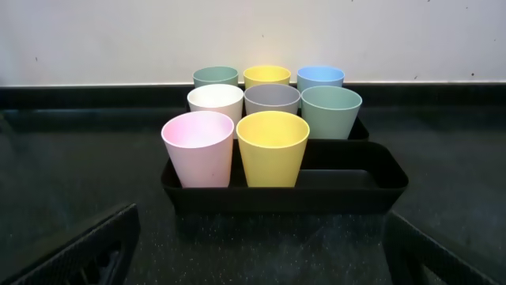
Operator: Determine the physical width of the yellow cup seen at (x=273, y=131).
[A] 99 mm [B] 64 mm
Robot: [B] 64 mm
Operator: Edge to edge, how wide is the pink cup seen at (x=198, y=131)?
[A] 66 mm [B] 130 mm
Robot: [A] 66 mm
